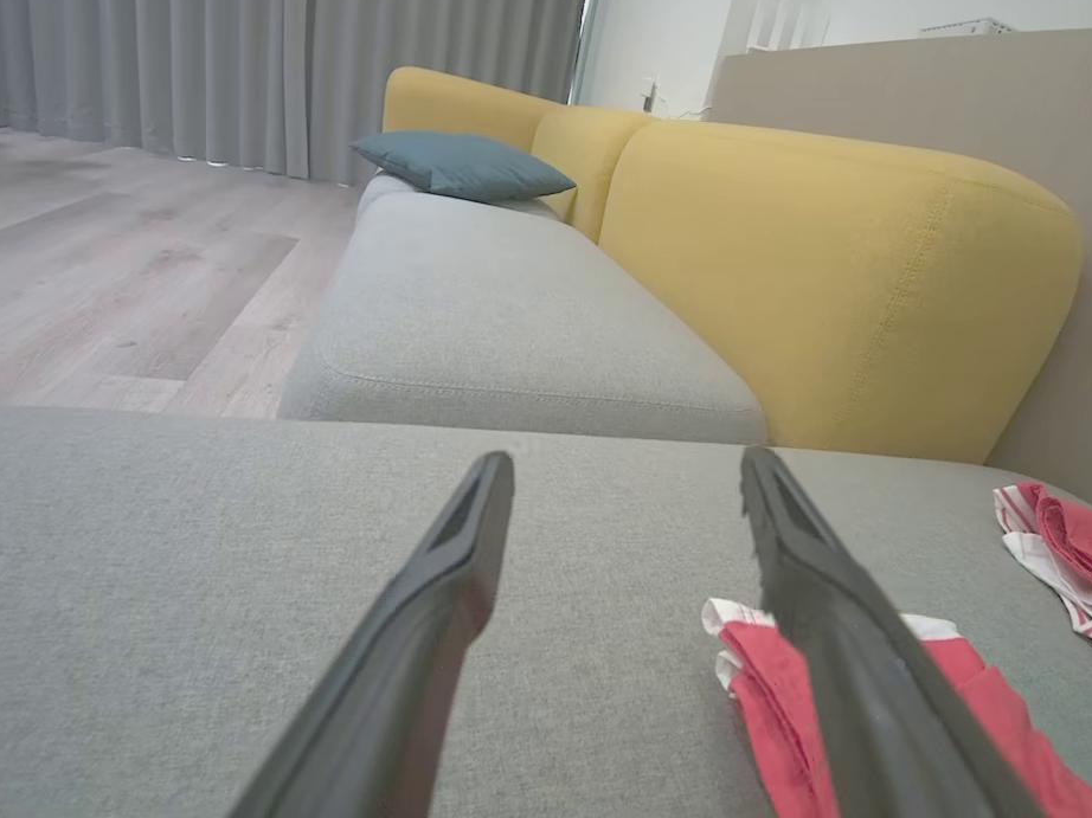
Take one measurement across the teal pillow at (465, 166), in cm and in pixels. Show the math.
Real size ~ 65.6 cm
Endpoints: (351, 147), (573, 184)
Apparent size = sqrt((573 - 351)**2 + (184 - 147)**2) = 225 px
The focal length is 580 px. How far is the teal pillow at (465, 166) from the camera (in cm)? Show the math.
Depth = focal length * real size / apparent size = 580 * 65.6 / 225 = 169.1 cm
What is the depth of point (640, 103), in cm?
234.1
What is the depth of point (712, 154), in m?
1.08
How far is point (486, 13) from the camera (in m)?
3.13
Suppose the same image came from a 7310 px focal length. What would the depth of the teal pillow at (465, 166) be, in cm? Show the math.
Depth = focal length * real size / apparent size = 7310 * 65.6 / 225 = 2131.3 cm
